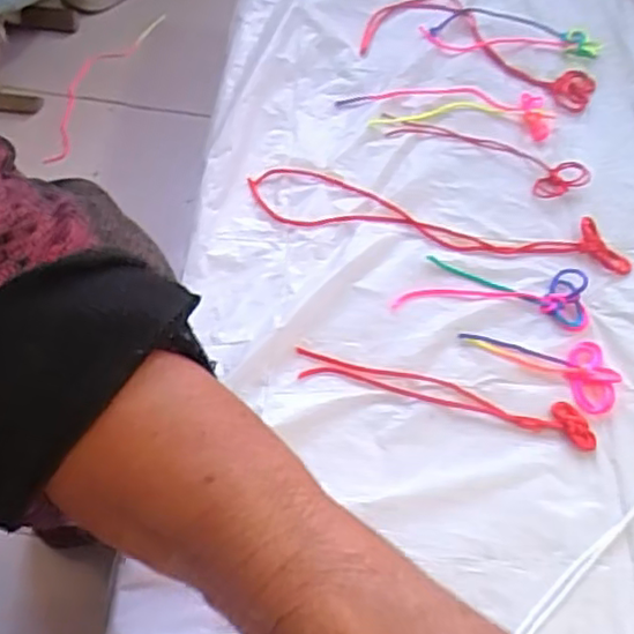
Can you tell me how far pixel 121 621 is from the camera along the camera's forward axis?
0.30 metres

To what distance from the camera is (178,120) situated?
1.07m

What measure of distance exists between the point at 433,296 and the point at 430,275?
0.52 inches

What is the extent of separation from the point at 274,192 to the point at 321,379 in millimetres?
130

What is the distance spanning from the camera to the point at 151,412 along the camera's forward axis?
8.74 inches

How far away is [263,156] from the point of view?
455 millimetres

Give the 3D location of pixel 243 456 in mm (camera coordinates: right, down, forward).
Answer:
(-22, 41, 218)

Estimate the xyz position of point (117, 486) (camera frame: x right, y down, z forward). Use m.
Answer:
(-0.060, 0.051, 0.224)

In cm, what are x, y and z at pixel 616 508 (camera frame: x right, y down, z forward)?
(13.8, 8.9, 34.0)

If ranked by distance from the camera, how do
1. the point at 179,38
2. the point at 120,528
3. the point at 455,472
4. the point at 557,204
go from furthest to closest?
the point at 179,38 → the point at 557,204 → the point at 455,472 → the point at 120,528

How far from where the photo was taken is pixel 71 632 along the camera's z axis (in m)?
0.71

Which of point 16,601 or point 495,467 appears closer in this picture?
point 495,467

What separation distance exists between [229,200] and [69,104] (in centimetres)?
74.5

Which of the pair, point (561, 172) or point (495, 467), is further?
point (561, 172)

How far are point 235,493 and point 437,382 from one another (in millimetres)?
182

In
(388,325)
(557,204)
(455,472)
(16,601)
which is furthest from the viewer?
(16,601)

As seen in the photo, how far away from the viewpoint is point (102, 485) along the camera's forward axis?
8.96 inches

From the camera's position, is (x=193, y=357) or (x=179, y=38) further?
(x=179, y=38)

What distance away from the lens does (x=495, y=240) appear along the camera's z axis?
16.75 inches

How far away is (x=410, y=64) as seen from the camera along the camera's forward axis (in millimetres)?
507

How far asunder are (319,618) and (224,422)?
65mm

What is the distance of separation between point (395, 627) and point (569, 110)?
16.06 inches

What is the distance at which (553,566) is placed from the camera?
0.32m
